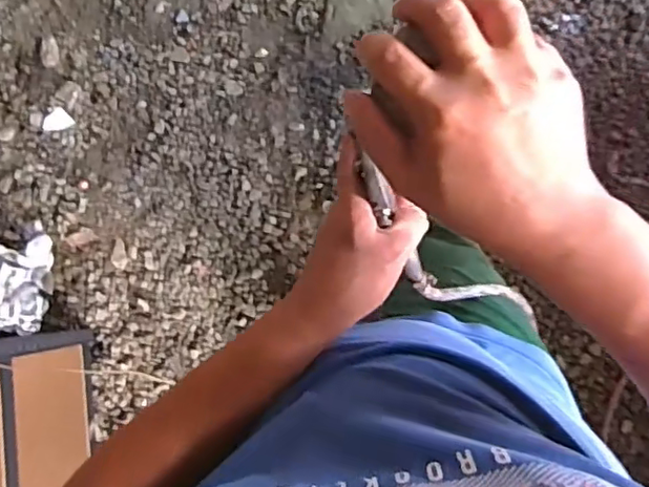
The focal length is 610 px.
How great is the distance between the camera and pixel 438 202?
33.2 centimetres

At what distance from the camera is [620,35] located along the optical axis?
156.2 cm

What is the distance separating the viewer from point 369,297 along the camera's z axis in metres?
0.436

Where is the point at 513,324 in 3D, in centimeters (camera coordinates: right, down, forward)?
(19.1, 8.3, 67.9)

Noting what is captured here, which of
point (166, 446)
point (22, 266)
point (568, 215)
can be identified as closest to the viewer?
point (568, 215)

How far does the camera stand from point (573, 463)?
1.124 ft

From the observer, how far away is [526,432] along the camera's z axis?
0.363m

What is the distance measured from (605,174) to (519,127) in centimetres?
134.6

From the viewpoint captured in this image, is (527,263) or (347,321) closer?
(527,263)

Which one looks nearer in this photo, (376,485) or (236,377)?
(376,485)

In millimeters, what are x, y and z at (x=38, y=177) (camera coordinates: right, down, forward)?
(-774, -176, 1531)

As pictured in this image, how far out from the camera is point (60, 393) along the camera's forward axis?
130.0 centimetres

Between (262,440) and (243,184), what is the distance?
117.9cm

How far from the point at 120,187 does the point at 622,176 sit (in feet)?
4.036

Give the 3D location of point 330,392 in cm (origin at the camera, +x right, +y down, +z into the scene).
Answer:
(0.1, 9.8, 41.7)

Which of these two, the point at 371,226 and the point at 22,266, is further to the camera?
the point at 22,266

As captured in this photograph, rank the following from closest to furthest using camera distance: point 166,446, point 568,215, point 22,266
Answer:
point 568,215, point 166,446, point 22,266

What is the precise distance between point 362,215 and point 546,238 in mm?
146

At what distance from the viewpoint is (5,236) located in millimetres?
1501

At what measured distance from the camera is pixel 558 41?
1561 millimetres

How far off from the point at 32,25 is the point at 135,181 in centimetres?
53.5

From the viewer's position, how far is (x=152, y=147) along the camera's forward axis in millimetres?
1538

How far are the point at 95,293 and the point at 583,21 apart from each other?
1.398 metres
